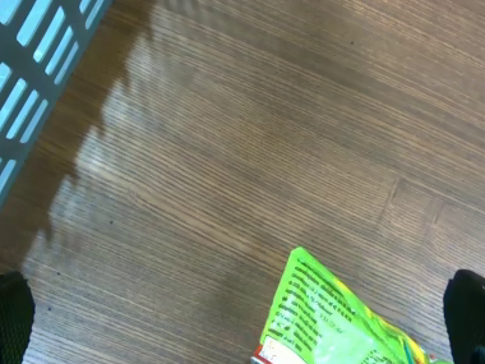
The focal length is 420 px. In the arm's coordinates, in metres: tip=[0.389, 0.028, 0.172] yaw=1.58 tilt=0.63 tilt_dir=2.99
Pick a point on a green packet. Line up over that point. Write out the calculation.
Green packet: pixel (326, 337)
Where the gripper would land: (206, 242)
Error right in the picture ≈ 0.072 m
Error up in the picture ≈ -0.055 m
Picture right, in the arm's axes = (cos(yaw), sin(yaw)) = (cos(1.58), sin(1.58)) = (-0.009, 1.000)
Picture up, in the arm's axes = (-sin(yaw), cos(yaw)) = (-1.000, -0.009)
Move = error right × picture right + error up × picture up = 0.072 × (-0.009, 1.000) + (-0.055) × (-1.000, -0.009) = (0.054, 0.072) m
Goal = tip + move = (0.389, 0.028) + (0.054, 0.072) = (0.443, 0.100) m
Distance to move = √(0.054² + 0.072²) = 0.090 m
Lined up before the move (within 0.02 m)? 0.090 ≥ 0.02, so no
